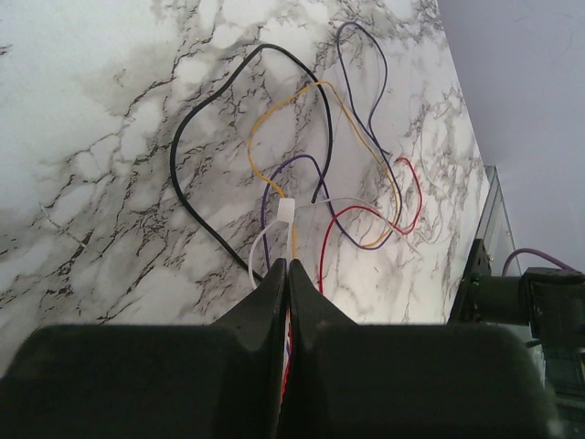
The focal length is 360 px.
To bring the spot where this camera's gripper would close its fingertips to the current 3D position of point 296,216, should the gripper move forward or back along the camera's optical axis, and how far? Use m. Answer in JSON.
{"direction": "forward", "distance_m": 0.093}

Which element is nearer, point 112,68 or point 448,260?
point 112,68

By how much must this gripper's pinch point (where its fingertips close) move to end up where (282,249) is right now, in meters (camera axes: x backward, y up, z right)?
(-0.080, 0.000, 0.000)

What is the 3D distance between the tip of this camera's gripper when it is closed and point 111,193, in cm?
7.8

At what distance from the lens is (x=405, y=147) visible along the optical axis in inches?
15.08

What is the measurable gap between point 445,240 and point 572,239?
1.410 ft

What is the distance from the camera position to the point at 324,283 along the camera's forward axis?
0.257 metres

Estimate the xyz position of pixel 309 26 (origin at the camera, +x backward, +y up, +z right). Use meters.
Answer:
(-0.276, 0.151, 0.013)

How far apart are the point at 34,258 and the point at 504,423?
15.3cm

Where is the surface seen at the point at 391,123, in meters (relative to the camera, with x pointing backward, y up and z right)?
(-0.364, 0.100, 0.101)

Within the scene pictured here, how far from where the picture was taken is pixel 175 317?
171mm

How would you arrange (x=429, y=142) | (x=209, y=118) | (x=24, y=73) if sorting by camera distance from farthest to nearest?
(x=429, y=142) > (x=209, y=118) > (x=24, y=73)

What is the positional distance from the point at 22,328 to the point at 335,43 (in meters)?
0.288

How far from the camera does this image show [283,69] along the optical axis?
0.815 feet

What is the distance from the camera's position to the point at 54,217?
13.8cm

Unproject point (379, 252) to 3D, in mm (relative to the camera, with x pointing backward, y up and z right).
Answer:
(-319, -29, 78)

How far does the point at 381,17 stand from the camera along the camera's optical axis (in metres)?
0.374

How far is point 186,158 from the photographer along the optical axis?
0.184 metres

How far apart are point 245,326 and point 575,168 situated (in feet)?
2.441

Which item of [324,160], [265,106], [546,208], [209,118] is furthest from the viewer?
[546,208]

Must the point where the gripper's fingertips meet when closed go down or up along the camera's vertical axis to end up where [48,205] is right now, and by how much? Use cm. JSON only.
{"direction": "up", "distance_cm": 2.4}

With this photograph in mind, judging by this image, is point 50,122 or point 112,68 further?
point 112,68

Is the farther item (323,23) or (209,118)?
(323,23)

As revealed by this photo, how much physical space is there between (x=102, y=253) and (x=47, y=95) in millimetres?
66

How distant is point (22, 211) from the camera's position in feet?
0.428

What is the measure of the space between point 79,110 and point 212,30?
95 millimetres

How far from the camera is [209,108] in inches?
7.79
